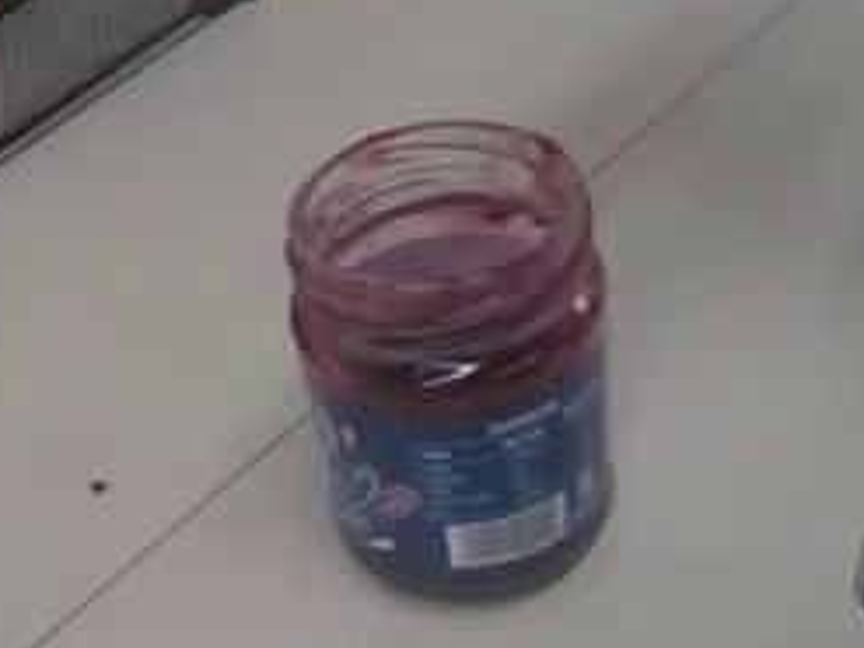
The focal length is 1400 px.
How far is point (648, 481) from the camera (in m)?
0.294
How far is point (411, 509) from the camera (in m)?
0.259
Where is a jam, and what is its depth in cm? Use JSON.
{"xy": [449, 288], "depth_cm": 22.8}
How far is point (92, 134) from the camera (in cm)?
43.9
